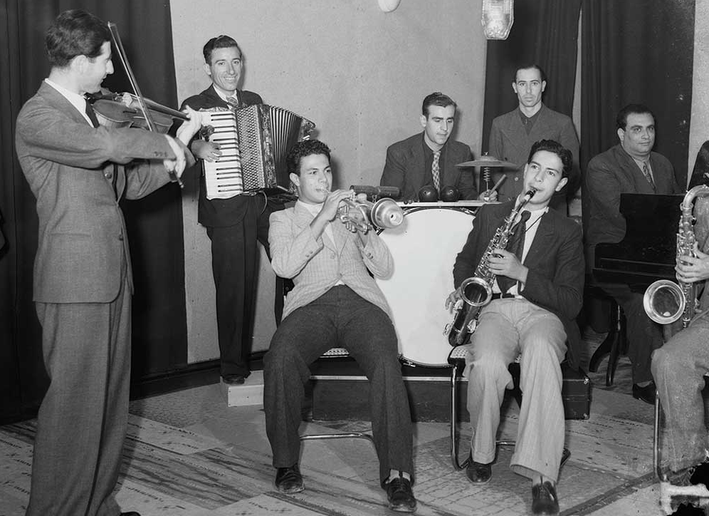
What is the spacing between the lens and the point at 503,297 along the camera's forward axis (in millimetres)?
3657

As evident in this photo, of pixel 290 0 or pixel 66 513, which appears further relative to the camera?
pixel 290 0

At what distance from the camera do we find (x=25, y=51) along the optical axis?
417 cm

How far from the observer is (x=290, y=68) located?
17.7ft

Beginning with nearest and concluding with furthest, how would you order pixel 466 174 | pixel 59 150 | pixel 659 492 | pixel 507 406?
pixel 59 150 → pixel 659 492 → pixel 507 406 → pixel 466 174

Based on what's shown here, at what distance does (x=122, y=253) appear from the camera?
2863 millimetres

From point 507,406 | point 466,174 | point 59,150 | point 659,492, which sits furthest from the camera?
point 466,174

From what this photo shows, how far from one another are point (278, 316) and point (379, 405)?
172 centimetres

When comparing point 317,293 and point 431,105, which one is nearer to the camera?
point 317,293

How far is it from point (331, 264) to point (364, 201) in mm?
336

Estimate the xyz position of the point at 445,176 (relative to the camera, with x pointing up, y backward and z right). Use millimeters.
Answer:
(471, -5168, 524)

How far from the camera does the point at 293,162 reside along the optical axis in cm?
375

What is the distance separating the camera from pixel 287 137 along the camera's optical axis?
4.54m

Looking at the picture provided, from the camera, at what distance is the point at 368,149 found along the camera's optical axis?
5.94m

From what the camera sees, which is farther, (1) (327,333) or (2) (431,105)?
(2) (431,105)

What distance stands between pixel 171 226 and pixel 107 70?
202cm

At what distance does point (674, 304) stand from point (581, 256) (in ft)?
1.30

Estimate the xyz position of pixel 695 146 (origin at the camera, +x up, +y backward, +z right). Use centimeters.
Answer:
(69, -557, 212)

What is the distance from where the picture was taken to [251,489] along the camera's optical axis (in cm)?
337

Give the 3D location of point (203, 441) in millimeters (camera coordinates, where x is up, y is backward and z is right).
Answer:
(-804, -3947, -661)

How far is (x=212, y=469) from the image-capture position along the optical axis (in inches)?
142

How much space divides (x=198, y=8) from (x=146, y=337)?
1811 mm

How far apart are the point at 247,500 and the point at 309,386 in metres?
1.16
